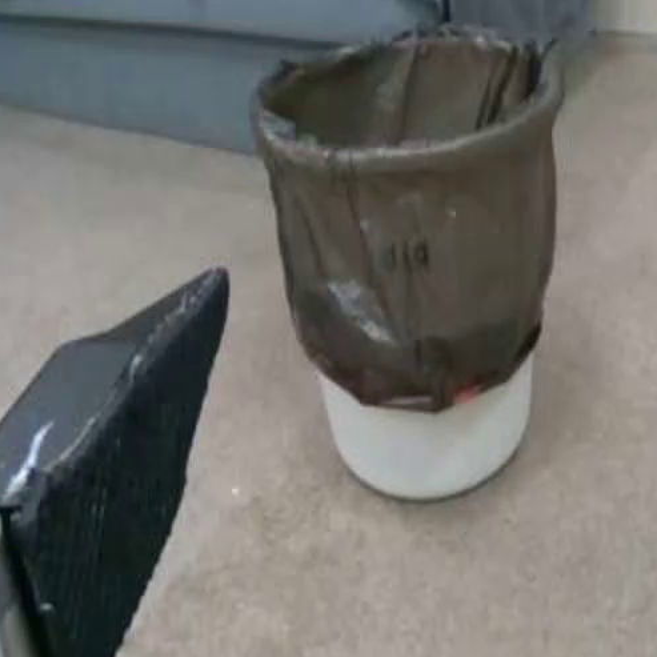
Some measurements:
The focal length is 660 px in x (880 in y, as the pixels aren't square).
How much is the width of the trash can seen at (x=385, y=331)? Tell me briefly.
Around 21.4 cm, I'd say.
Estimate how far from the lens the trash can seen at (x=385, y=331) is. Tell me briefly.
Depth: 46.6 cm.
